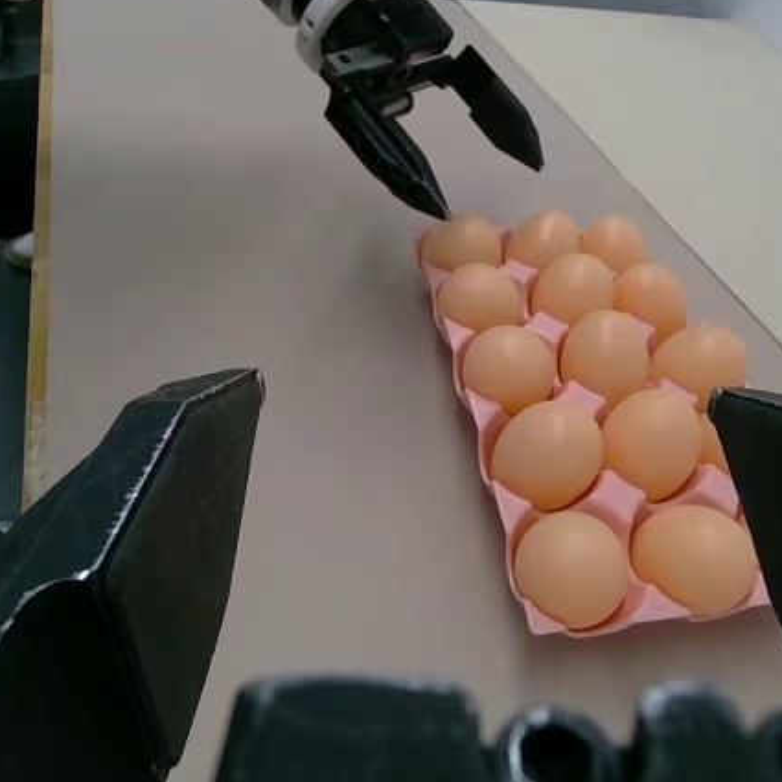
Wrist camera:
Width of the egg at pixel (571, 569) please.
0.038 metres
